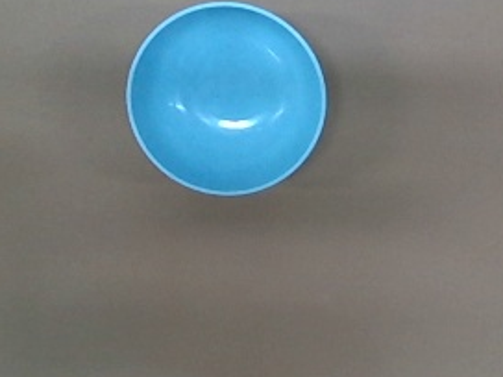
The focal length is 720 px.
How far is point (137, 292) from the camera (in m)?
0.58
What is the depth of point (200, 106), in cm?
53.0
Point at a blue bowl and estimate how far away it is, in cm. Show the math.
Location: (226, 95)
Opposite edges: (126, 98), (326, 98)
Apparent size = 326 − 126 = 200 px
Real size ≈ 13.6 cm
Depth = focal length × real size / apparent size = 720 × 13.6 / 200 = 49.0 cm
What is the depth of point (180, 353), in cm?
59.3
